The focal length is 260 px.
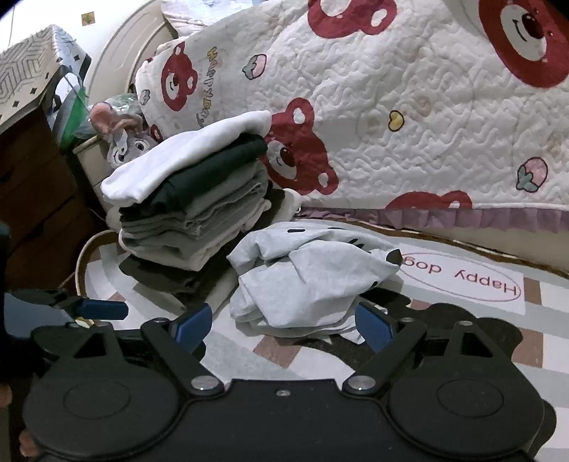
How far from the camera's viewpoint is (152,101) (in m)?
0.79

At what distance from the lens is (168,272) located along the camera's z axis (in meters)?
0.47

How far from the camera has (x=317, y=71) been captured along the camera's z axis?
449 mm

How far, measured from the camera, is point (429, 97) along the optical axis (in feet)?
1.17

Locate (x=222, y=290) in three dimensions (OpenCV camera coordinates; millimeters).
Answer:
(-114, 87, 490)

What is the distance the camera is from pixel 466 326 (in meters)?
0.08

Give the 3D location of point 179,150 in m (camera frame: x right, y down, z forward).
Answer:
(-0.164, -0.151, 0.380)

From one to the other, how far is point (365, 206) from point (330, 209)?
9.8cm

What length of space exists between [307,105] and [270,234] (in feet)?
1.00

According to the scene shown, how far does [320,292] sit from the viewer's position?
1.169 ft

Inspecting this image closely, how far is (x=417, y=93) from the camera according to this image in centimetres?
36.6

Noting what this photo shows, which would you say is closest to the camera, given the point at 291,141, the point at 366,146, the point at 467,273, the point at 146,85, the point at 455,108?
the point at 455,108

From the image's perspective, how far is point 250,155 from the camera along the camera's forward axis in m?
0.47

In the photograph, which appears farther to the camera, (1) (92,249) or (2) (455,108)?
(1) (92,249)

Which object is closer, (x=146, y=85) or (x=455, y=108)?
(x=455, y=108)

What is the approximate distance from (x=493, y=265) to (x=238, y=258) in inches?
20.13

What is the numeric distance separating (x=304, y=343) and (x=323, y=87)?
48.3cm

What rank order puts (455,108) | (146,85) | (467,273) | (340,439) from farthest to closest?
1. (146,85)
2. (467,273)
3. (455,108)
4. (340,439)

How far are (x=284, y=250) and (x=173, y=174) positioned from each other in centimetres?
20.4

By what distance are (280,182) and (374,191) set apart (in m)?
0.26

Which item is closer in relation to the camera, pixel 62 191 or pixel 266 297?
pixel 266 297

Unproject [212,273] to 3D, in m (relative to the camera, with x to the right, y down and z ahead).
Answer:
(-0.125, 0.051, 0.464)

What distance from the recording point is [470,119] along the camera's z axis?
33.1cm
